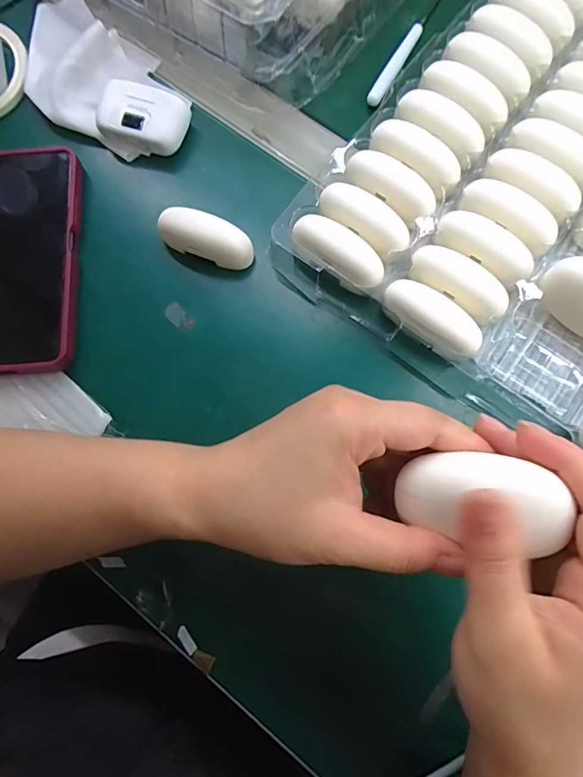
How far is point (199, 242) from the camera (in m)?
0.30
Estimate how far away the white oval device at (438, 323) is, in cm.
29.2
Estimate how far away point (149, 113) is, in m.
0.32
